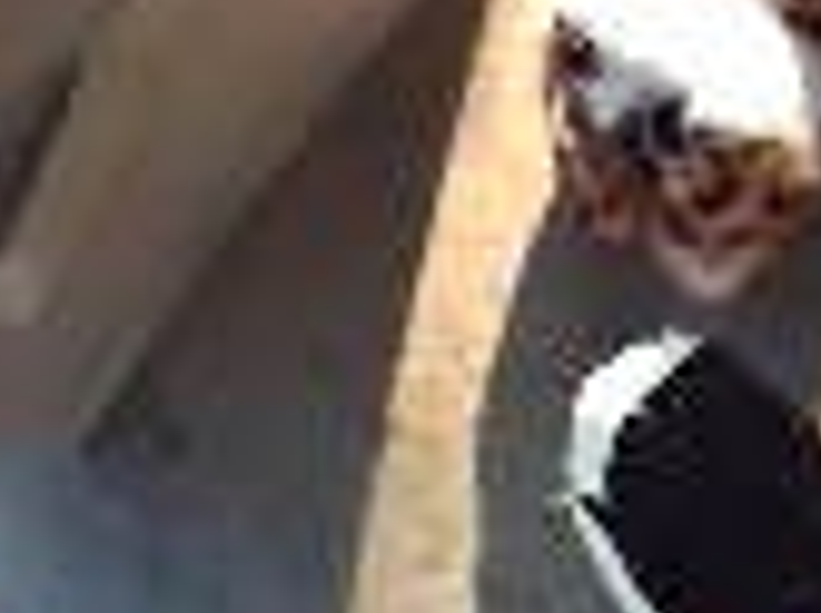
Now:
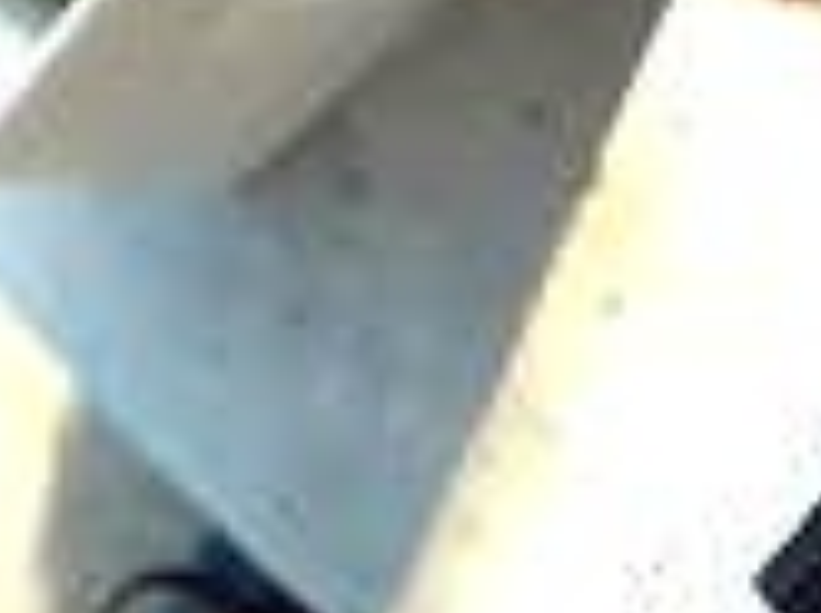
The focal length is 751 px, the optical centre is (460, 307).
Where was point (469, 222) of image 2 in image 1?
[281, 478]
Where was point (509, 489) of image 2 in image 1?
out of view
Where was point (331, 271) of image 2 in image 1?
[174, 527]
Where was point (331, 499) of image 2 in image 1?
out of view
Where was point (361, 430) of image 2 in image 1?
out of view
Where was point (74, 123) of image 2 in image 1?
out of view
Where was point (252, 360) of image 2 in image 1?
out of view
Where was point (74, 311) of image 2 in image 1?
out of view
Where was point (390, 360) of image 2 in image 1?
out of view
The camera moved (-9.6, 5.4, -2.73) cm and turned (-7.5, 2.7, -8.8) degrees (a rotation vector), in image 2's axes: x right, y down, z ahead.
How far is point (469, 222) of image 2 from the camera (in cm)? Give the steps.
Match in image 1: (281, 478)
Lens distortion: small
With the camera's turn undone = (281, 478) rotated by (7.5, -2.7, 8.8) degrees = (230, 347)
Shift in x = 230 - 469 = -239 px
Pixels from centre = 230 - 460 = -230 px
Depth = (focal length · move right - pixels from centre · move ahead) / shift = (751 · (-9.6) - (-230) · (-2.73)) / (-239) = (-7209.6 - 627.9) / (-239) = -7837.5 / (-239) = 32.8 cm
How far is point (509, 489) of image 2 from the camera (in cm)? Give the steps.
Match in image 1: out of view, so can't triangulate
Estimated depth ≈ 33.5 cm
